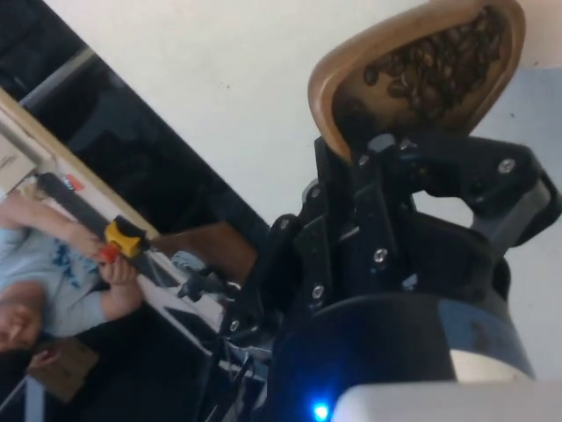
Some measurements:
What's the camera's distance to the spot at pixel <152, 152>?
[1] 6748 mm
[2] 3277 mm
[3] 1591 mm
[3]
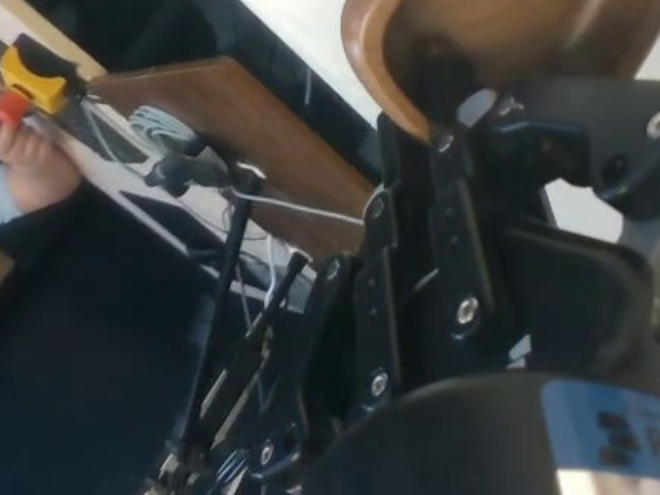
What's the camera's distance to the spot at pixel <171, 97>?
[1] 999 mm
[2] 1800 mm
[1]
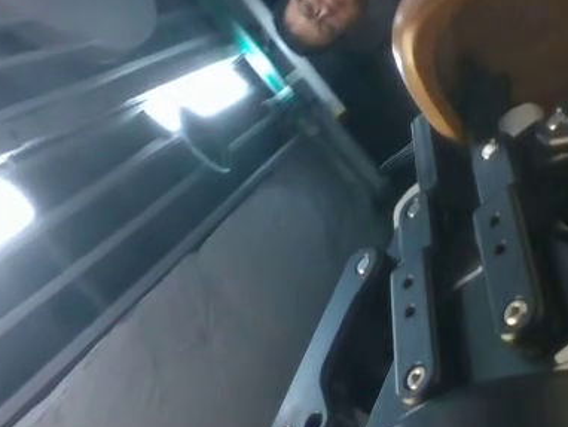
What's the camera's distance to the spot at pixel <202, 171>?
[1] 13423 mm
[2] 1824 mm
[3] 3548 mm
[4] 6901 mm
[3]
